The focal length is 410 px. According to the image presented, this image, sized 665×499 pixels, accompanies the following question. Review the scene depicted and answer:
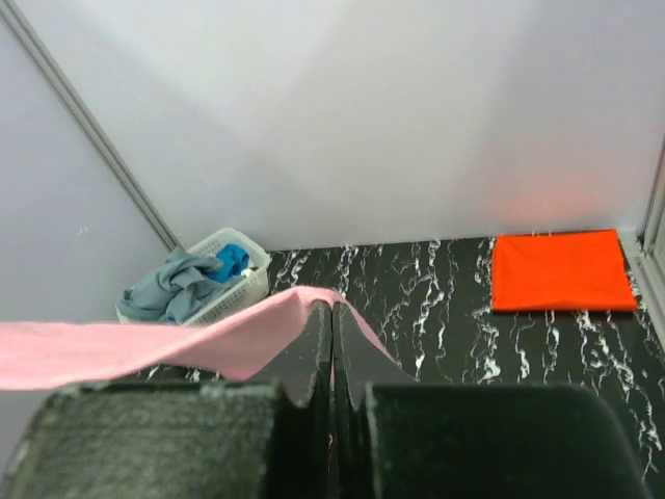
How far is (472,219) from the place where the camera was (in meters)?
0.925

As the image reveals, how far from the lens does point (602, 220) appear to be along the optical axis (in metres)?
0.851

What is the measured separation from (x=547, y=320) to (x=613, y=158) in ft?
1.085

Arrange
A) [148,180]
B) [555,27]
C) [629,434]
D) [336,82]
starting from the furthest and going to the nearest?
[148,180] > [336,82] > [555,27] > [629,434]

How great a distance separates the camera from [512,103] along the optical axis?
731 millimetres

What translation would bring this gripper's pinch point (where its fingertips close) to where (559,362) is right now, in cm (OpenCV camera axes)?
(37.4, 16.1, 52.4)

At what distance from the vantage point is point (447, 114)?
77.2 cm

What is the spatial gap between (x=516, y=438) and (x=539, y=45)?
78.7 centimetres

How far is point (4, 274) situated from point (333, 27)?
79.6 centimetres

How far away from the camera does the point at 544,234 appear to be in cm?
89.6

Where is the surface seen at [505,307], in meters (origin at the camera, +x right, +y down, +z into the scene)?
(0.322, 0.101, 0.774)

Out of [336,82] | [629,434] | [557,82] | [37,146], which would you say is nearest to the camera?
[629,434]

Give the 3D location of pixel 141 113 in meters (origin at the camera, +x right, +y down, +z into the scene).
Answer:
(-0.448, -0.322, 0.927)

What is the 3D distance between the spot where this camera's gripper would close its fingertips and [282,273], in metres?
0.924

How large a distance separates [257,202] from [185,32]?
1.323 ft

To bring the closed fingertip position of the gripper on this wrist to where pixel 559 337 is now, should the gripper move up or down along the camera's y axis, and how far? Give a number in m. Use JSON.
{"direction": "down", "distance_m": 0.126}

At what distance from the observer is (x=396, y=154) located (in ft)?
2.805

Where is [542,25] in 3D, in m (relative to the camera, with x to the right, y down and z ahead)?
(0.327, -0.362, 0.638)

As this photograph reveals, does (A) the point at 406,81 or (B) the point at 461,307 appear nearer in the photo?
(A) the point at 406,81

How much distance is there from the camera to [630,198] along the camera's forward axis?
2.631 feet

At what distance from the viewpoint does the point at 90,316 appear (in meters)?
0.967

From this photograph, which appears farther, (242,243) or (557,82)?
(242,243)

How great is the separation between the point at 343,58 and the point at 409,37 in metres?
0.124

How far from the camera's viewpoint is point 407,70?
0.733m

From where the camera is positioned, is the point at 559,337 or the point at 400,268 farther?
the point at 400,268

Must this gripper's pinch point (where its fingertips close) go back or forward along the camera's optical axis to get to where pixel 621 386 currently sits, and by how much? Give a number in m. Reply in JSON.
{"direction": "forward", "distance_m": 0.466}

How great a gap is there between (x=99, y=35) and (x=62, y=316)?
60.6 cm
